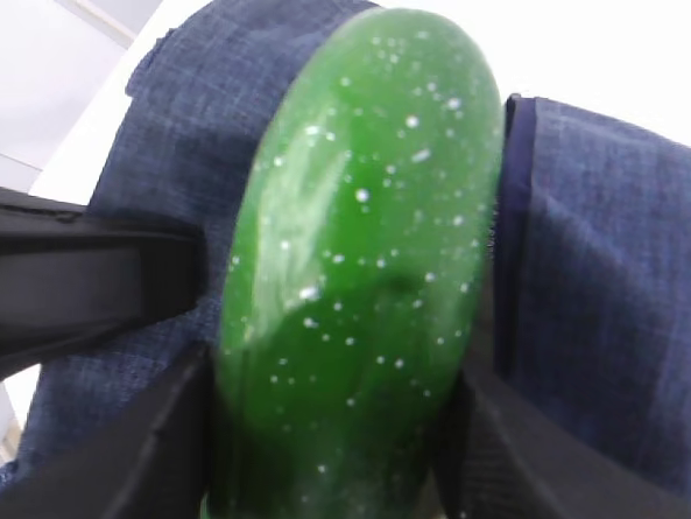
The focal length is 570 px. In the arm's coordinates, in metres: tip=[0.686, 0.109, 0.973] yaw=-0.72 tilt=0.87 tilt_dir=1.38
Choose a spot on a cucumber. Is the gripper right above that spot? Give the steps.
Cucumber: at (364, 226)
Spot straight below the gripper: (320, 378)
Offset right in the image ~ 0.028 m
Offset up in the image ~ 0.018 m
Image right, in the arm's axes = (cos(yaw), sin(yaw)) = (cos(-0.72), sin(-0.72)) = (0.752, -0.659)
Image up, in the arm's axes = (-sin(yaw), cos(yaw)) = (0.659, 0.752)
Move = offset right * image right + offset up * image up = 0.028 * (0.752, -0.659) + 0.018 * (0.659, 0.752) = (0.033, -0.005) m
Goal = tip + move = (0.686, 0.109) + (0.033, -0.005) = (0.719, 0.104) m
Length of the move = sqrt(0.033**2 + (-0.005)**2) = 0.033 m
Lined up (within 0.02 m)? 0.033 >= 0.02, so no
